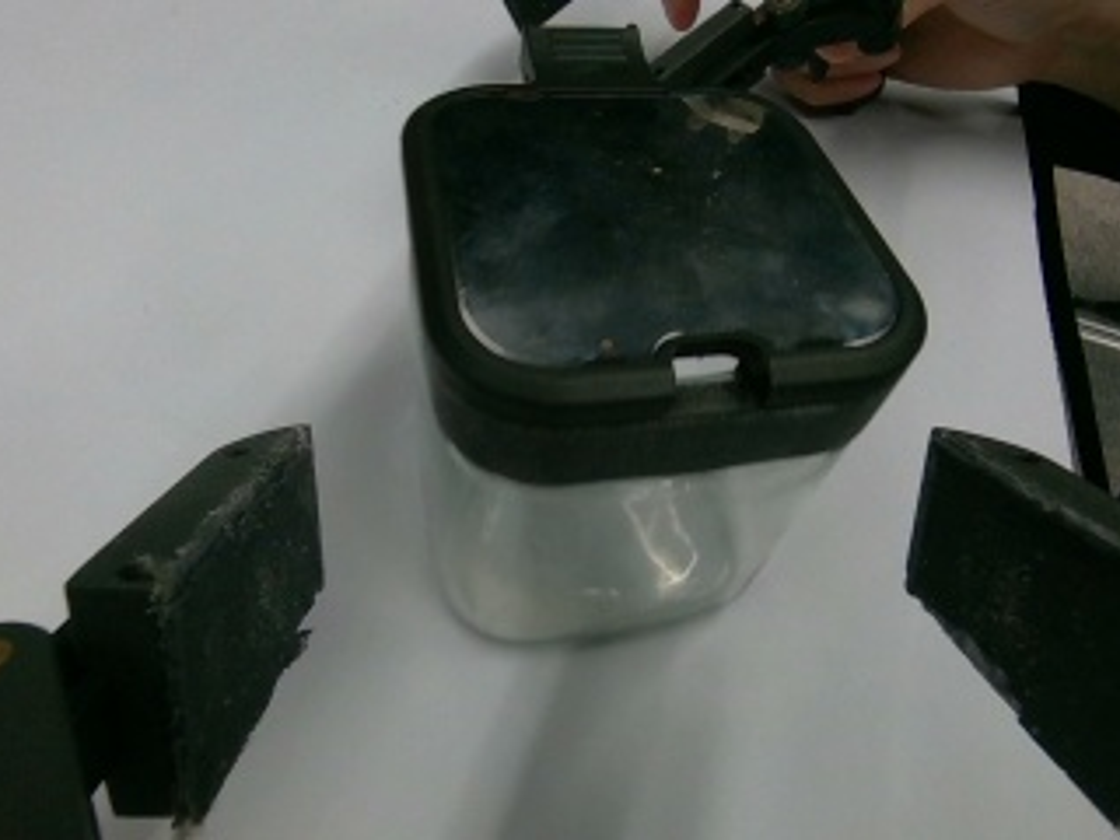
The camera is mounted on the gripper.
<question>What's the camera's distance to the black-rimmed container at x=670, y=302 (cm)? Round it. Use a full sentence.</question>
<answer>The distance between the lens and the black-rimmed container at x=670, y=302 is 11 cm.</answer>
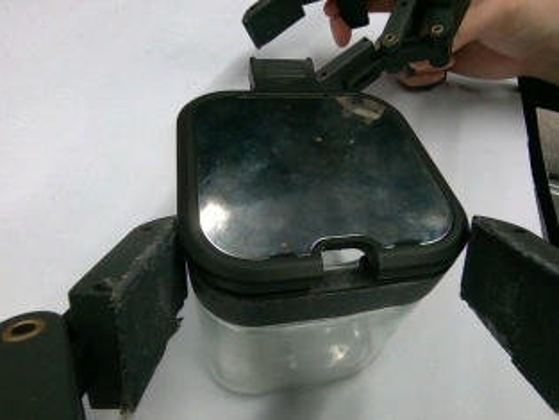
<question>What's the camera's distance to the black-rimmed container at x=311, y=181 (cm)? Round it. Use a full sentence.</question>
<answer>The distance between the lens and the black-rimmed container at x=311, y=181 is 11 cm.</answer>
